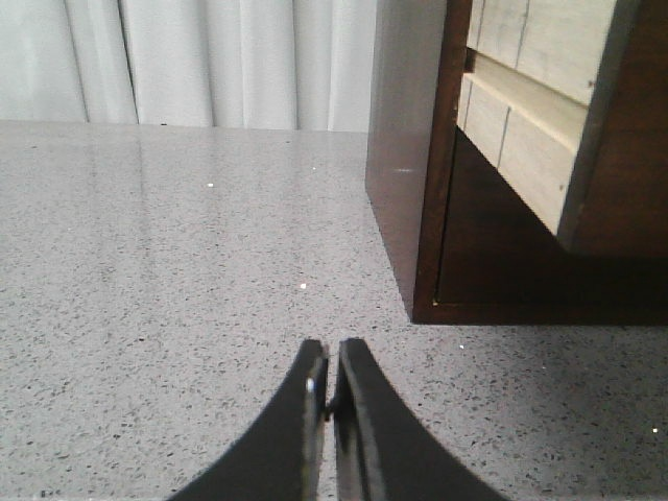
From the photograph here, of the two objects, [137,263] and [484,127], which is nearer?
[484,127]

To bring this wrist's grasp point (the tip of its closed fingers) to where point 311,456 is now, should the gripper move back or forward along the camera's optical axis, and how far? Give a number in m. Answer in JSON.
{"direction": "back", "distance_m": 0.046}

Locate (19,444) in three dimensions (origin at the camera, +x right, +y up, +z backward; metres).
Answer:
(-0.125, -0.085, -0.206)

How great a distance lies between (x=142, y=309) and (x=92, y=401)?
0.07 meters

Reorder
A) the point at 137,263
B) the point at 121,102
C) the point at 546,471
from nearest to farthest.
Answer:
1. the point at 546,471
2. the point at 137,263
3. the point at 121,102

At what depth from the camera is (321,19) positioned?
0.69 meters

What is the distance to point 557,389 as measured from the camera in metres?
0.25

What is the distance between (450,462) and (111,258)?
33.2 centimetres

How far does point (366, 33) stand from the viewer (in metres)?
0.69

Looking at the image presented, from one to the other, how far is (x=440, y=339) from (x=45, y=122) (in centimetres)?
67.2

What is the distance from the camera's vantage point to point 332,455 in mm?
107

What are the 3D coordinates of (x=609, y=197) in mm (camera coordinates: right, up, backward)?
(66, 8, -125)

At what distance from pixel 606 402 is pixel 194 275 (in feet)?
0.80

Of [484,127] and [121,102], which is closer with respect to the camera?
[484,127]

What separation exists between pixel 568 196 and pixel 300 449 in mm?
99

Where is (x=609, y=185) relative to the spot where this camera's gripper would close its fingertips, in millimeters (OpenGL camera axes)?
(66, 44, -7)

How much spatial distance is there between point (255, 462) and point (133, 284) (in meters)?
0.28

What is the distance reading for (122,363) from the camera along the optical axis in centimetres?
25.4

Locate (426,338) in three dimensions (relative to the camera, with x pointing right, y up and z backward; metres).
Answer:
(0.050, -0.059, -0.281)

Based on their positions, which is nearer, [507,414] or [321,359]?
[321,359]

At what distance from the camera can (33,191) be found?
0.47 meters

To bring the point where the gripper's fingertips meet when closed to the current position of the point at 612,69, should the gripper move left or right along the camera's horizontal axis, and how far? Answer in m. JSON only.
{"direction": "right", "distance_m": 0.063}

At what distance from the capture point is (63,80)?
2.322 ft

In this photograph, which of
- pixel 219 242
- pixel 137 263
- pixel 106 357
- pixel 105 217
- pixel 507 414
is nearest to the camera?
pixel 507 414

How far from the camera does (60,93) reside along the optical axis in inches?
28.13

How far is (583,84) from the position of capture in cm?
12.8

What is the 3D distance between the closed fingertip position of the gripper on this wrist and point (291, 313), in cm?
18.5
